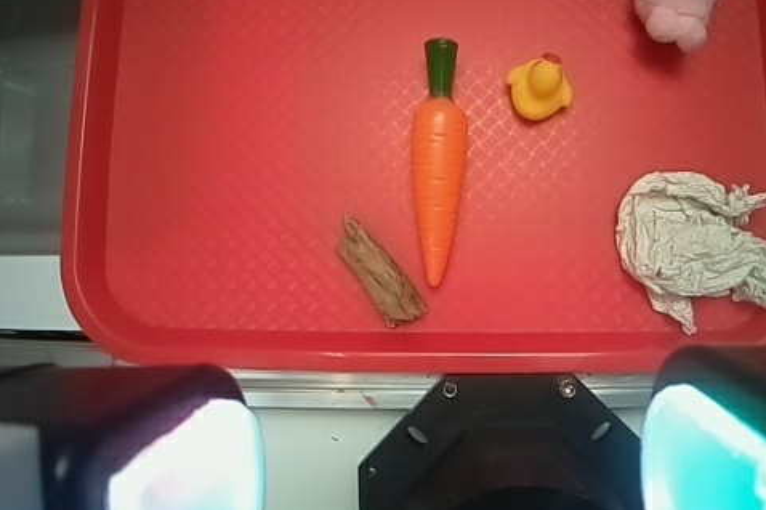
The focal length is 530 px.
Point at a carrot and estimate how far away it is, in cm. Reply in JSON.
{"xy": [439, 165], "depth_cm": 27.6}
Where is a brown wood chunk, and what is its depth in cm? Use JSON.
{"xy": [382, 271], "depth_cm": 28.1}
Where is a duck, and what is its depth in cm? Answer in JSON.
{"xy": [539, 87], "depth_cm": 28.0}
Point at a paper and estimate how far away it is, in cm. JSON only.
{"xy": [696, 244], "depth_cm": 26.0}
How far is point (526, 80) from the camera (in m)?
0.28
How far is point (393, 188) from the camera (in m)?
0.30
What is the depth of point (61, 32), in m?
0.32
